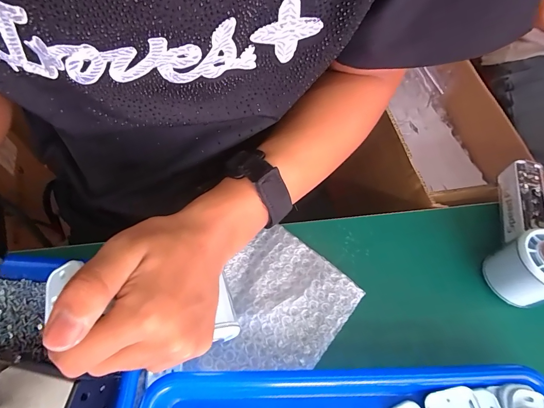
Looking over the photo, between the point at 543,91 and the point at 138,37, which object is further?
the point at 543,91

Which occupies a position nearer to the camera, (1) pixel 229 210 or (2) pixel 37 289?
(1) pixel 229 210

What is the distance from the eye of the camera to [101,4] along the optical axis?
15.1 centimetres

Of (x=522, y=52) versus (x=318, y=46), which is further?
(x=522, y=52)

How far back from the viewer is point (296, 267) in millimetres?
335

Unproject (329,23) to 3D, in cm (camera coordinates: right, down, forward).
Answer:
(3.3, -10.4, 19.0)

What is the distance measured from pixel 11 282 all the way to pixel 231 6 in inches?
12.32

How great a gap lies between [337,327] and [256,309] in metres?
0.08

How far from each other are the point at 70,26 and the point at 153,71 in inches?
1.86

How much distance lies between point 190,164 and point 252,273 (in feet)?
0.40

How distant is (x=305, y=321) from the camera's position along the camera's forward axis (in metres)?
0.31

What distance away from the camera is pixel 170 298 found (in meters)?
0.18

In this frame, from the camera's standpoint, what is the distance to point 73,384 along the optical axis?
20.2 centimetres

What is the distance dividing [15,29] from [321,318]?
31.1 centimetres

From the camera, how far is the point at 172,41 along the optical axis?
0.567 feet

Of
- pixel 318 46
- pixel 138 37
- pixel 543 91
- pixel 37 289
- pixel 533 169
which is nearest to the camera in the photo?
pixel 138 37

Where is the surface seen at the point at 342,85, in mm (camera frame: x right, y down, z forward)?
(60, -103, 289)

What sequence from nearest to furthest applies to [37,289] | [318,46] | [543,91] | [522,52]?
[318,46], [37,289], [543,91], [522,52]

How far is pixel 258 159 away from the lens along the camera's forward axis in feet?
0.85

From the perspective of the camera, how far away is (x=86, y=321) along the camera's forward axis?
0.16 metres

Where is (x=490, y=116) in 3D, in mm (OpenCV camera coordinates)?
(452, -183, 723)

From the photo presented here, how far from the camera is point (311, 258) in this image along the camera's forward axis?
13.42 inches

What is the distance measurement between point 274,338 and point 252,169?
15.7cm
